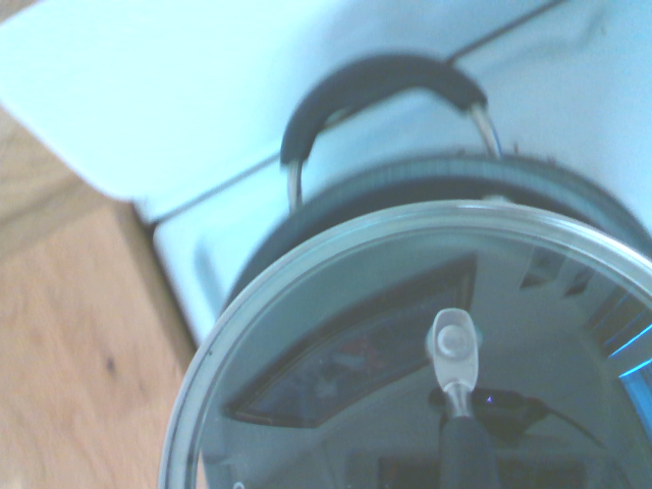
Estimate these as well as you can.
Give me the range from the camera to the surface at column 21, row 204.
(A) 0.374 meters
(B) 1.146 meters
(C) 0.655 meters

(A)

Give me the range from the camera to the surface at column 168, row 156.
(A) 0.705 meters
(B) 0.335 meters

(B)

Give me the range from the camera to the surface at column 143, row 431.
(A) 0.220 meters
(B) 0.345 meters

(B)

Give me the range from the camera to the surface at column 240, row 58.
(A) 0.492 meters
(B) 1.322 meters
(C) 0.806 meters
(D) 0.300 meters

(D)

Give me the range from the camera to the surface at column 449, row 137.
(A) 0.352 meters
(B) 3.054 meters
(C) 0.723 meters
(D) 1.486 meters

(A)

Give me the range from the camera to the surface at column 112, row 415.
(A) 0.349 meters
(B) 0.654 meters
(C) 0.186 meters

(A)

